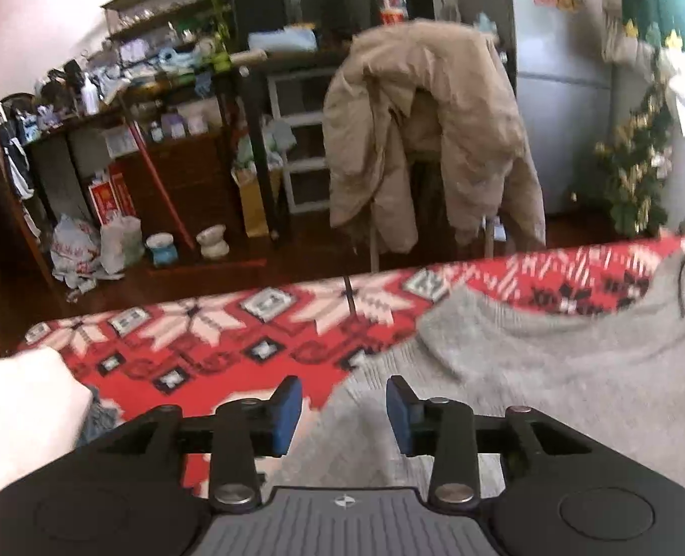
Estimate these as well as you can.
Checking: how far is the spot at (44, 397) from my camera right now? Measure in centimetres.
=> The depth is 13.7 cm.
How far does the camera sit from the spot at (502, 36)? Measure in centimetres.
=> Around 110.0 cm.
How far is the spot at (629, 110) from where the picture was taken? Measure in centimetres.
=> The camera is 106.8 cm from the spot at (629, 110).
Measure how far the spot at (621, 70) and the spot at (502, 36) are from each other. Measure in centimetres.
=> ~55.4 cm
Depth estimate for the spot at (210, 7), please. Measure in centimetres.
=> Looks like 125.3 cm.
Determine whether the spot at (635, 199) or the spot at (299, 156) is closer to the camera.
=> The spot at (635, 199), it seems.
